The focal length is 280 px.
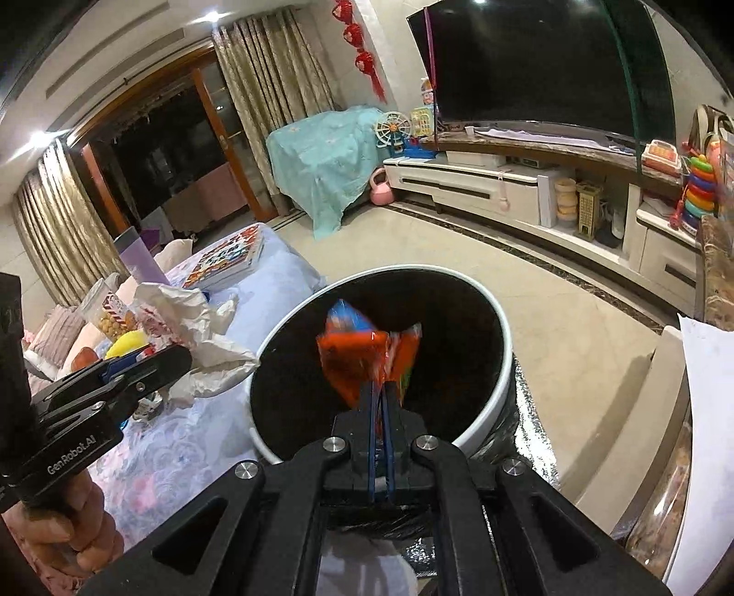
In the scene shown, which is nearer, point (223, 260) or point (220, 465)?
point (220, 465)

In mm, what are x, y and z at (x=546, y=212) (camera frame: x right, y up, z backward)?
(678, 403, -899)

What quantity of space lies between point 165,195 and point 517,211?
3.79m

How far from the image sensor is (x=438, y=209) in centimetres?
153.6

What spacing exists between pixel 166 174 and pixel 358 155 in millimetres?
2682

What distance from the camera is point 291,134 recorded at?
1.93 m

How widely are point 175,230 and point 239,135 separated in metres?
1.76

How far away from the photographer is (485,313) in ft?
0.66

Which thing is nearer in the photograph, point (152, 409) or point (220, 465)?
point (220, 465)

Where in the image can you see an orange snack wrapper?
[362,362]

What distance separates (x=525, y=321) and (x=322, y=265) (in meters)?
1.09

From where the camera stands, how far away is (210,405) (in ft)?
0.77

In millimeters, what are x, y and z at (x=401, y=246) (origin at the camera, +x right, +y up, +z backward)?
(146, 349, -1413)

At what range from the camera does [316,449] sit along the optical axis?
7.6 centimetres

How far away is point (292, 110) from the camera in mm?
2078

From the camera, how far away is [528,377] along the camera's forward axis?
667 millimetres

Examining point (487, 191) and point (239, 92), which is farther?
point (239, 92)

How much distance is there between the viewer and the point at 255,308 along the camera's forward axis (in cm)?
34.1
